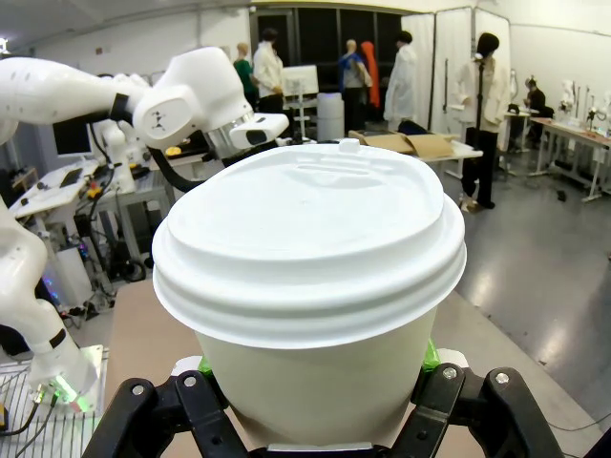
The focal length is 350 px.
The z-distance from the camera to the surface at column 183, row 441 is 47.7 centimeters.
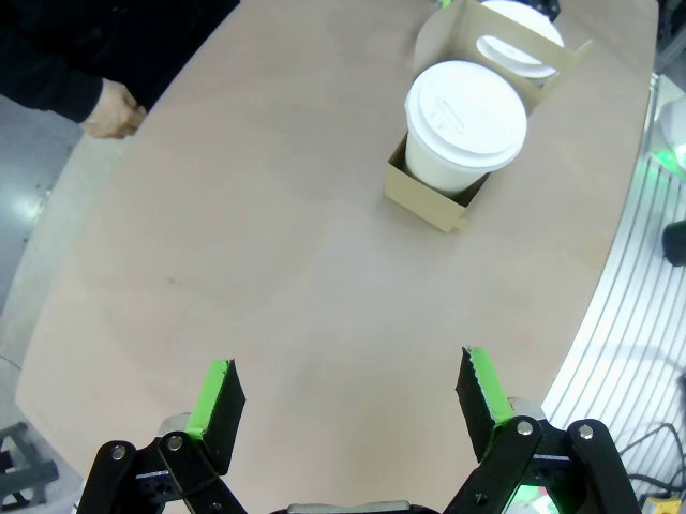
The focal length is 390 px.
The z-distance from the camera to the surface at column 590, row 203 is 41.5 centimeters.
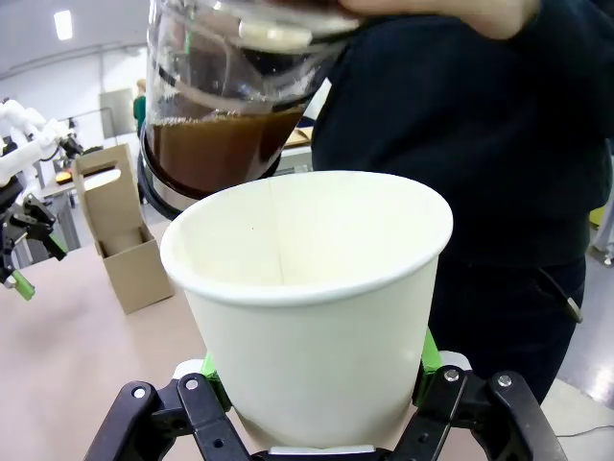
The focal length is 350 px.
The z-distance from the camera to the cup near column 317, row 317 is 7.1 centimeters.
